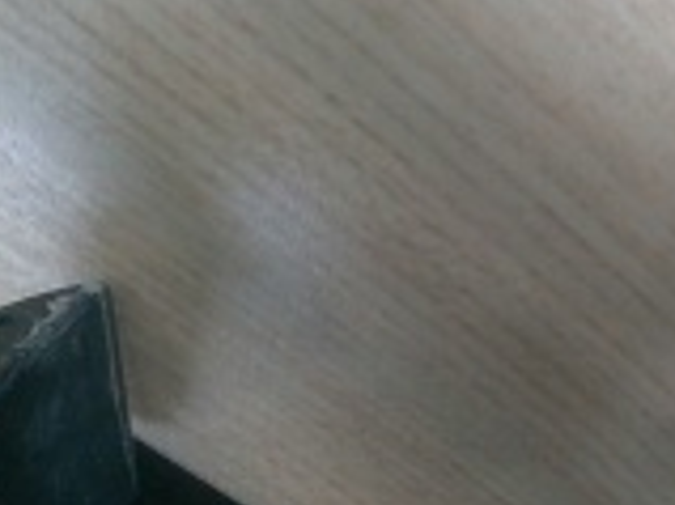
The real-world distance between the spot at <435, 99> and the spot at <507, 260> is approximately 1.7 cm.
The real-world distance between the spot at <201, 451> and the spot at <375, 57> is approximately 4.7 cm.
The real-world distance between the spot at <87, 205> and the spot at <312, 282> is approximately 2.2 cm.
In this image, the depth of the spot at <87, 205> is roughly 9.3 cm.
